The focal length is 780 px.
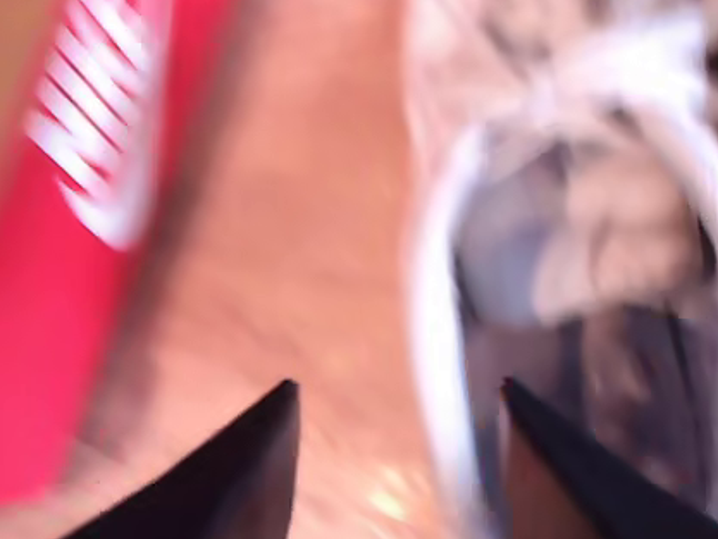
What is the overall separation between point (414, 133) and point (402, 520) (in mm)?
142

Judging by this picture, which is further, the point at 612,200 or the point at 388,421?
the point at 388,421

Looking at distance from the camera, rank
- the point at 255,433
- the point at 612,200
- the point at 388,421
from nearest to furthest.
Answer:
the point at 255,433, the point at 612,200, the point at 388,421

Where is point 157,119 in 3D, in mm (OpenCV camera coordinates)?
(-78, -58, 306)

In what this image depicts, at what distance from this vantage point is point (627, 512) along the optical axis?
3.46 inches

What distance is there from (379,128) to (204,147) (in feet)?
0.264

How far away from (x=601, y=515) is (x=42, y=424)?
26.2 centimetres

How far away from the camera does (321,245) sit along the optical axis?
30.6 centimetres

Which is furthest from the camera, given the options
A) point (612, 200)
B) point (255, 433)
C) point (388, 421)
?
point (388, 421)

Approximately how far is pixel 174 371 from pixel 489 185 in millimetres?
168

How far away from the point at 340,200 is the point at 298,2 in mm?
92

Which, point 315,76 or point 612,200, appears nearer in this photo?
point 612,200

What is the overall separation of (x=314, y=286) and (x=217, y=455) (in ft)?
0.660

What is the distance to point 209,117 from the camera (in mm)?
337

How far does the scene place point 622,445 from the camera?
20.7cm

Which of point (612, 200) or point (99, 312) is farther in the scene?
point (99, 312)

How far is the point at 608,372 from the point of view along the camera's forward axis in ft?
0.687

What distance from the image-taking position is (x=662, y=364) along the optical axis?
204mm

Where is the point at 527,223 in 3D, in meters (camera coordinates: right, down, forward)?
(0.047, -0.013, 0.216)

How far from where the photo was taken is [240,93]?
33.3 cm

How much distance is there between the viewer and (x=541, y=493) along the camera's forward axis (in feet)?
0.344

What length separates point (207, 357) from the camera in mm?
317

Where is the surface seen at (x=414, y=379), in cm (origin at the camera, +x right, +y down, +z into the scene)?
(2.0, 4.0, 28.3)
